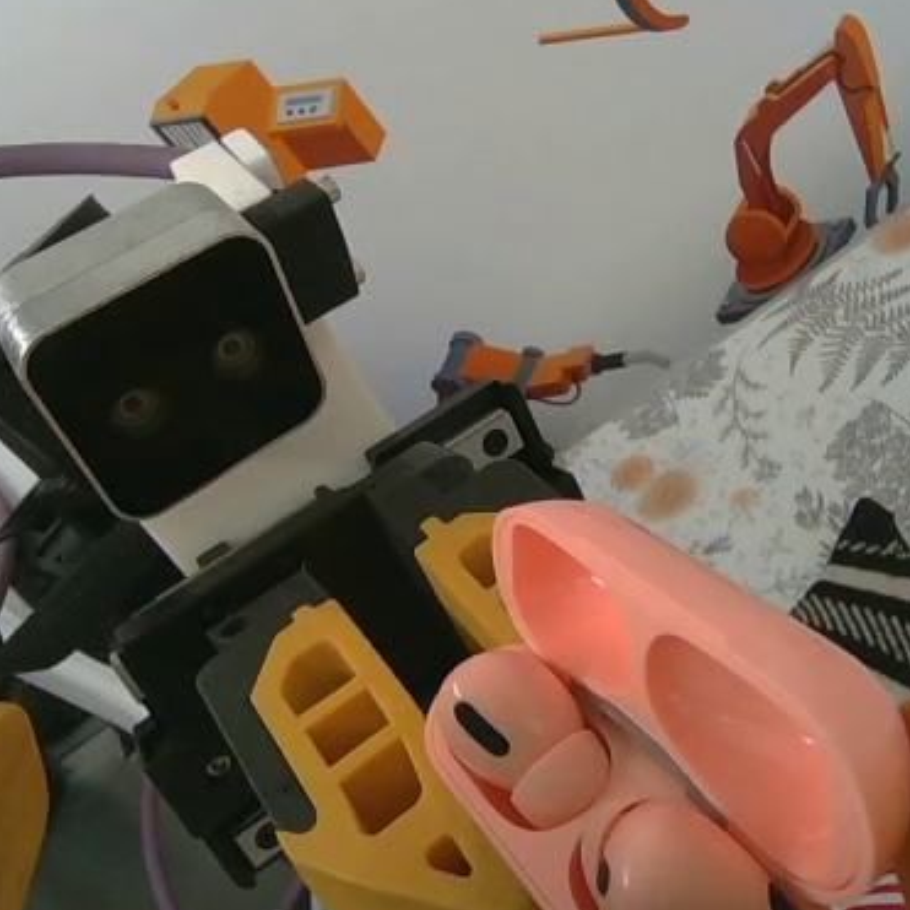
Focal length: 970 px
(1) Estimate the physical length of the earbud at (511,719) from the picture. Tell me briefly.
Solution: close to 2.1 cm
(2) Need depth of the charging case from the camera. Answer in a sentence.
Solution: It's 9.6 cm away.
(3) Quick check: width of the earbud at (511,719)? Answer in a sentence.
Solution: I'd put it at 1.4 cm.
